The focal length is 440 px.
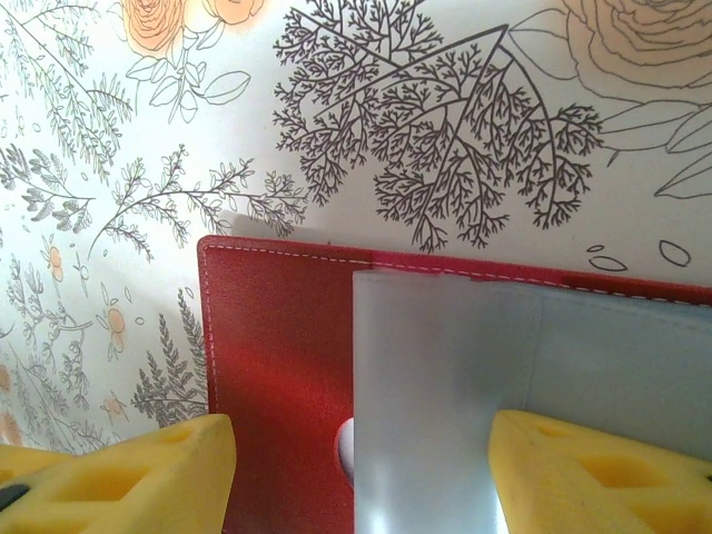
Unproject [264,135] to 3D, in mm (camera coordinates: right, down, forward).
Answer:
(-27, -37, 123)

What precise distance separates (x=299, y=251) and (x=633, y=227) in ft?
0.251

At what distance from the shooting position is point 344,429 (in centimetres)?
11.5

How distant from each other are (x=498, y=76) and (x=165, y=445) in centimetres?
9.3

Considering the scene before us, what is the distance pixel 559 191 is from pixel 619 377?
0.118 ft

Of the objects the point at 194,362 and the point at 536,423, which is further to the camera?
the point at 194,362

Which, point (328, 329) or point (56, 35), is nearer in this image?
point (328, 329)

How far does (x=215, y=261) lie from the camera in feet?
0.443

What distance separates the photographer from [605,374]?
0.262ft

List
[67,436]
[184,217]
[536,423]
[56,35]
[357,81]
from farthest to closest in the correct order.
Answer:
[67,436] > [56,35] > [184,217] > [357,81] > [536,423]

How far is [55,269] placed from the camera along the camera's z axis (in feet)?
0.704

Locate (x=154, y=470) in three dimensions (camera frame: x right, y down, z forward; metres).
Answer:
(-0.033, 0.032, 0.068)

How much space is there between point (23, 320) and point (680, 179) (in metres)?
0.307

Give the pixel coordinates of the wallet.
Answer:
(277, 356)

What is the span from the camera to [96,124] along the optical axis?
17.2 centimetres

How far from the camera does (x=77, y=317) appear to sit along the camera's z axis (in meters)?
0.208

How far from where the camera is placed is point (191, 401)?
164mm

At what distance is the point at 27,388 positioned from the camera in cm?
26.3
